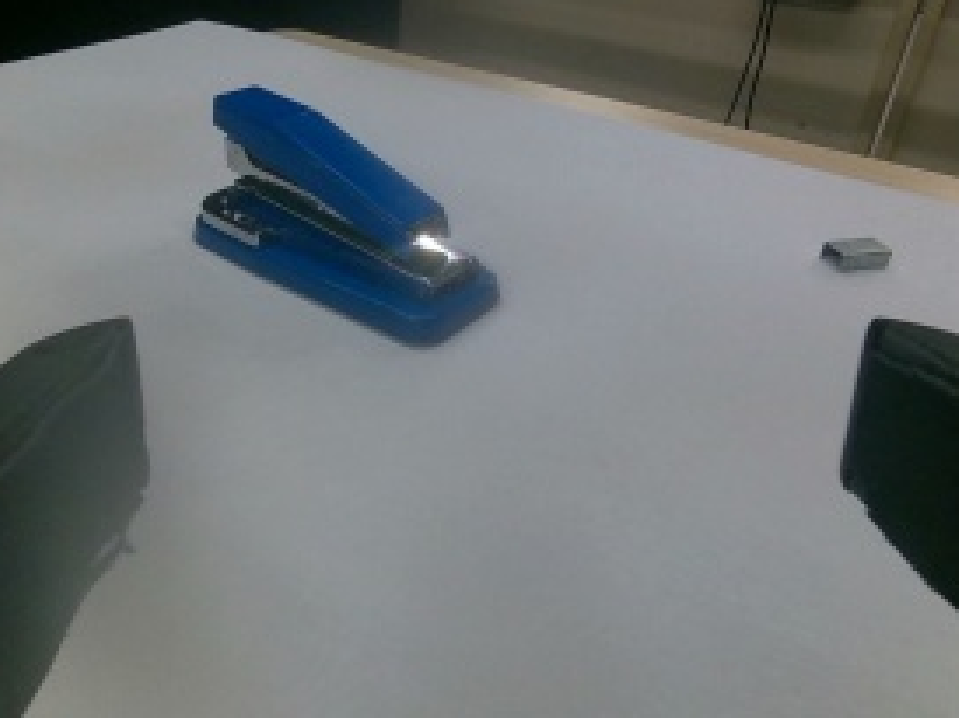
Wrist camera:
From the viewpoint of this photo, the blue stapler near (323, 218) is 30 centimetres away.
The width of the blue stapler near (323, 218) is 6 centimetres.
